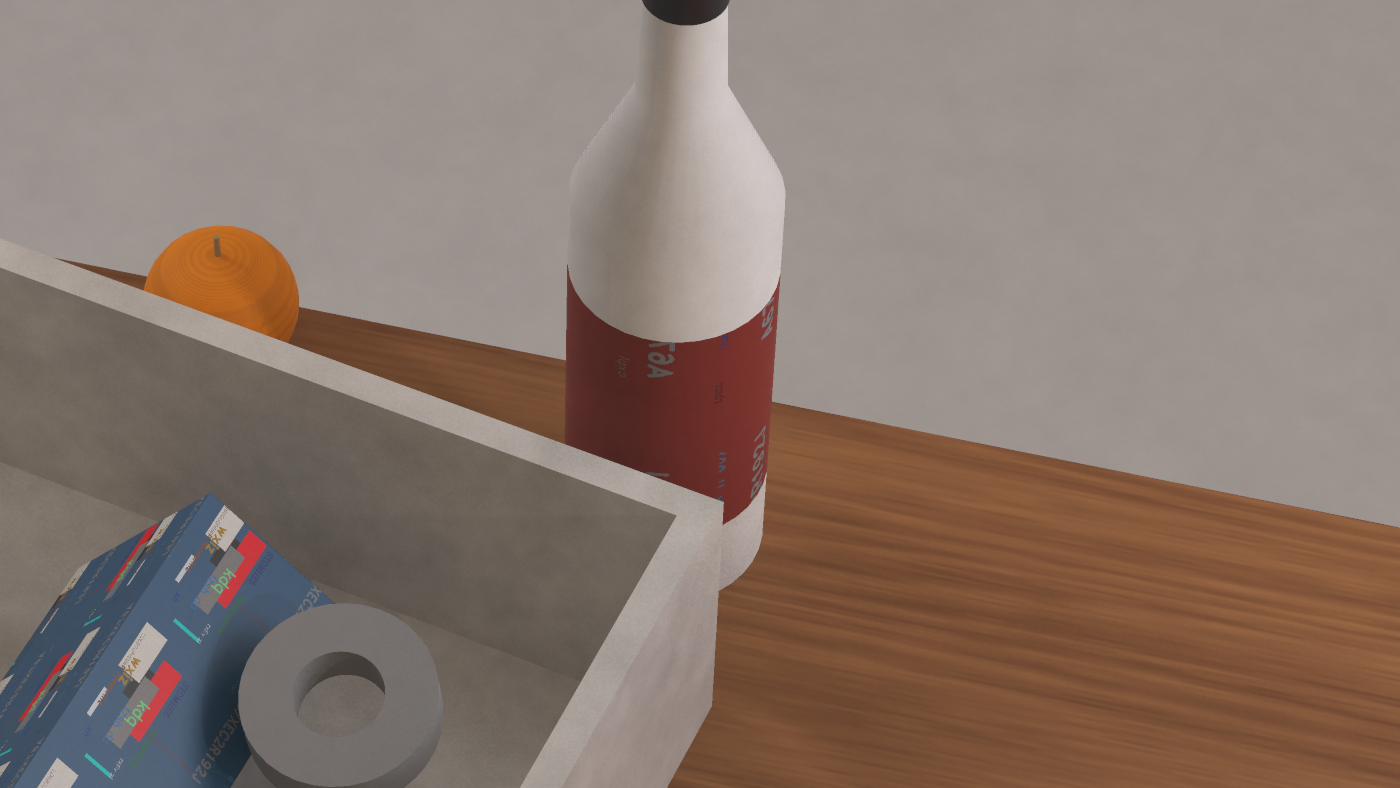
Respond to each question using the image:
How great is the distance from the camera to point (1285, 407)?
118.42 inches

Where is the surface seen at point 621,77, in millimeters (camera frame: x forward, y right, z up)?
(3184, -55, 222)

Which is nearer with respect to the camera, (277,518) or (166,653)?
(166,653)

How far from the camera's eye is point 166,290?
1738 mm

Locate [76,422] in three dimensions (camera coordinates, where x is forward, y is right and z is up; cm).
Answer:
(169.7, -23.3, -1.1)

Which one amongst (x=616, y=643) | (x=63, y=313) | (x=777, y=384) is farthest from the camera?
(x=777, y=384)

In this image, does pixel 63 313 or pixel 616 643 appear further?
pixel 63 313

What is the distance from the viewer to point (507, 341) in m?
3.023

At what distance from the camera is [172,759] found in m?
1.543

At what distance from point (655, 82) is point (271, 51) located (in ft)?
5.540

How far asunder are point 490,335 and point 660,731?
1427 mm

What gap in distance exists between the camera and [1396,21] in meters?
3.245

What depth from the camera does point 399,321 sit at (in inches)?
119.34

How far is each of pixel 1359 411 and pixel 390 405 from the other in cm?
150.1

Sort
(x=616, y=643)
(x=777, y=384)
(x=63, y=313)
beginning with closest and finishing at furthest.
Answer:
(x=616, y=643)
(x=63, y=313)
(x=777, y=384)

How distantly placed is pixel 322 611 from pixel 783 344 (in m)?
1.482

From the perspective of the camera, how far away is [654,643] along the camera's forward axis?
156.0cm

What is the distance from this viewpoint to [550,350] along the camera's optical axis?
9.905ft

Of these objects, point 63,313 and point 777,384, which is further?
point 777,384

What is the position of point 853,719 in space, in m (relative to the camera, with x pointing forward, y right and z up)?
(1.676, 0.057, -0.120)

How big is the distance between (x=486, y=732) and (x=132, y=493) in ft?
0.555

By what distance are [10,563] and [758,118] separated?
1.509 meters

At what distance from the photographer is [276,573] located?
1592mm
